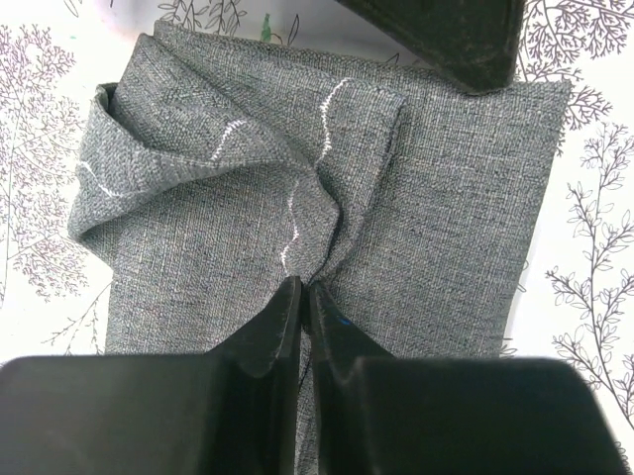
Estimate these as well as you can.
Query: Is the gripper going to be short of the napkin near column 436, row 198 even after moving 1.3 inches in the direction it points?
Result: No
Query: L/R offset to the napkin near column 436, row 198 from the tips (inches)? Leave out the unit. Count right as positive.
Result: 1.8
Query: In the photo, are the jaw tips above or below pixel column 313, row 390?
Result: Above
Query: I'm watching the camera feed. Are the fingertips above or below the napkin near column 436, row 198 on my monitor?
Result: Below
